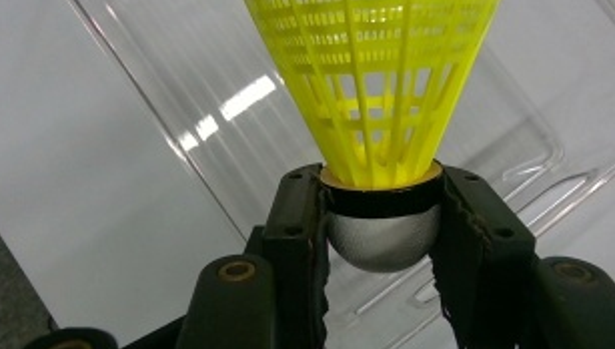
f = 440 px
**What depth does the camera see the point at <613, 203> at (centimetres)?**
I'd estimate 21.5 cm.

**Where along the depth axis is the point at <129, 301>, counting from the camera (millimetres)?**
About 212 mm.

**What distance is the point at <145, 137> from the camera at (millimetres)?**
I'd estimate 223 mm.

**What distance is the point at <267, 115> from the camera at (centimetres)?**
Looks like 22.3 cm.

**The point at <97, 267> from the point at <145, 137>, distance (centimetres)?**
Around 6.7 cm, point to point.

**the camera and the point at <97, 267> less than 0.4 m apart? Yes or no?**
Yes

